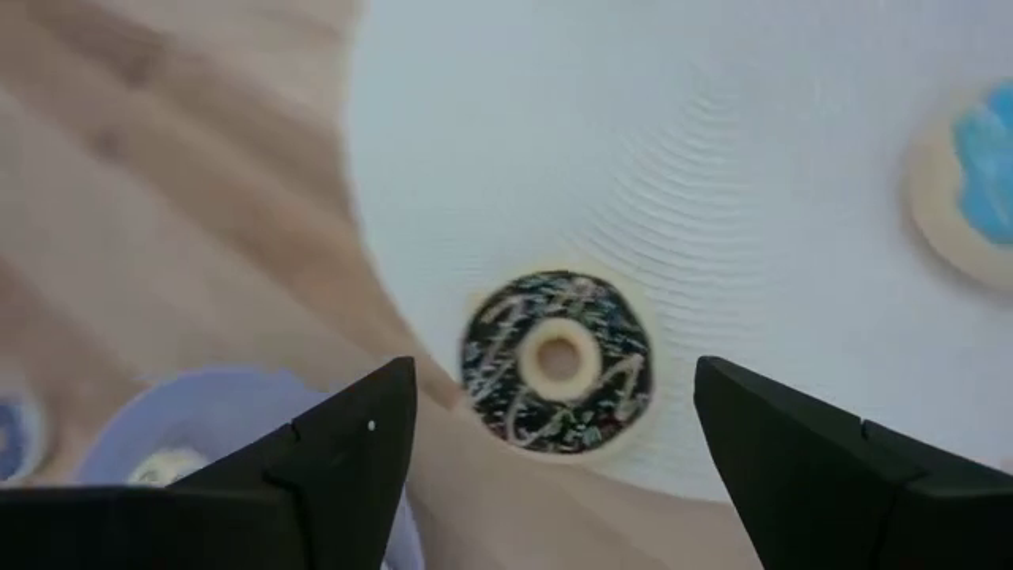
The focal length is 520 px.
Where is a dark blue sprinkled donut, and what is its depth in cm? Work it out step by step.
Position in the image: (557, 428)
Edges: (461, 363), (651, 363)
Size in pixels = 651 - 461 = 190 px
True size ≈ 7.3 cm
Depth = focal length · true size / size in pixels = 520 · 7.3 / 190 = 20.0 cm
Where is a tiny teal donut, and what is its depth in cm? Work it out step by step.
Position in the image: (983, 127)
Edges: (982, 100), (982, 235)
Size in pixels = 235 - 100 = 135 px
True size ≈ 4.6 cm
Depth = focal length · true size / size in pixels = 520 · 4.6 / 135 = 17.7 cm
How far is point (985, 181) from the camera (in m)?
0.17
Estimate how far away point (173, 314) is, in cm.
28.0
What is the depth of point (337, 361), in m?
0.25
